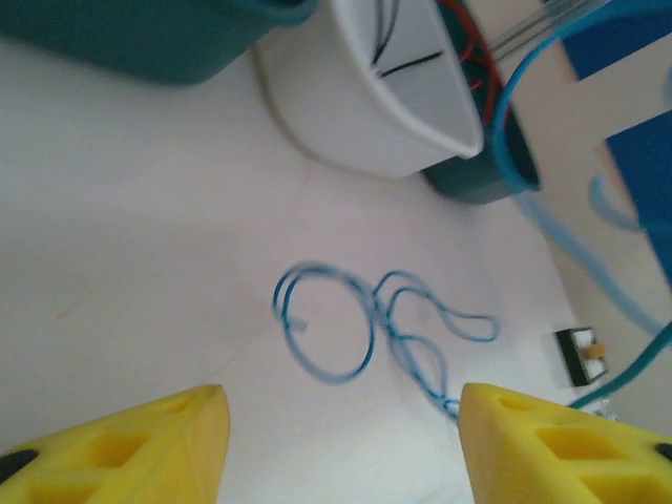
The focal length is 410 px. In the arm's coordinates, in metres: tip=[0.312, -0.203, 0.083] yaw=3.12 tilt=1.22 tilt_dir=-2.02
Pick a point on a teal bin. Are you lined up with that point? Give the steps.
Teal bin: pixel (164, 41)
Going straight down, the gripper lands at: (183, 438)
Error right in the image ≈ -0.055 m
Error up in the image ≈ 0.116 m
Image right, in the arm's axes = (cos(yaw), sin(yaw)) = (cos(3.12), sin(3.12)) = (-1.000, 0.022)
Image up, in the arm's axes = (-sin(yaw), cos(yaw)) = (-0.022, -1.000)
Move = error right × image right + error up × image up = -0.055 × (-1.000, 0.022) + 0.116 × (-0.022, -1.000) = (0.052, -0.117) m
Target = tip + move = (0.312, -0.203) + (0.052, -0.117) = (0.364, -0.320) m
Length of the move = √(0.052² + (-0.117)²) = 0.128 m
Lined up (within 0.02 m)? 0.128 ≥ 0.02, so no
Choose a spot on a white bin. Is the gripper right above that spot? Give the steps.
White bin: pixel (395, 125)
Going straight down, the gripper lands at: (183, 438)
Error right in the image ≈ 0.050 m
Error up in the image ≈ 0.143 m
Image right, in the arm's axes = (cos(yaw), sin(yaw)) = (cos(3.12), sin(3.12)) = (-1.000, 0.022)
Image up, in the arm's axes = (-sin(yaw), cos(yaw)) = (-0.022, -1.000)
Move = error right × image right + error up × image up = 0.050 × (-1.000, 0.022) + 0.143 × (-0.022, -1.000) = (-0.053, -0.142) m
Target = tip + move = (0.312, -0.203) + (-0.053, -0.142) = (0.259, -0.345) m
Length of the move = √((-0.053)² + (-0.142)²) = 0.152 m
Lined up (within 0.02 m)? 0.152 ≥ 0.02, so no
